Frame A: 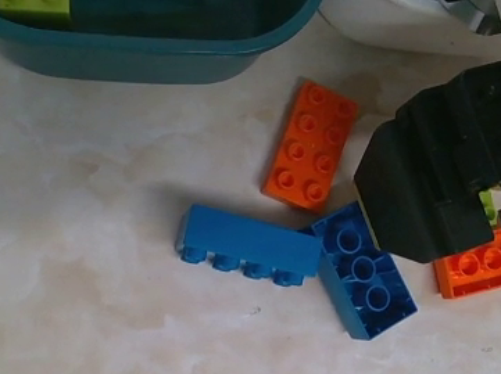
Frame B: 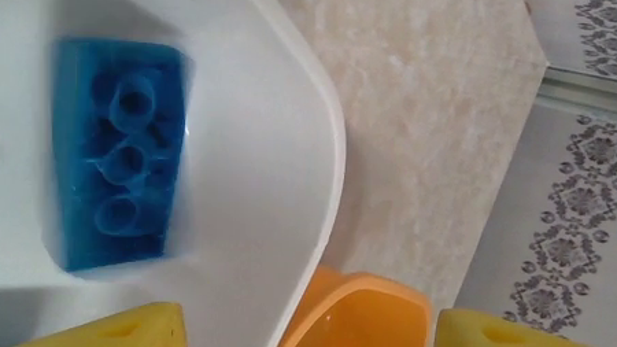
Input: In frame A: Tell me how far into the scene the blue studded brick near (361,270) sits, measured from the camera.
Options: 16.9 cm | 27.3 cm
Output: 27.3 cm
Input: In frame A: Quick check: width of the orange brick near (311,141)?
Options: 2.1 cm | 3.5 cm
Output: 3.5 cm
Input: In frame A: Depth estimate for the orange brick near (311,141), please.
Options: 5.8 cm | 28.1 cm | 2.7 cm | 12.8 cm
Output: 28.1 cm
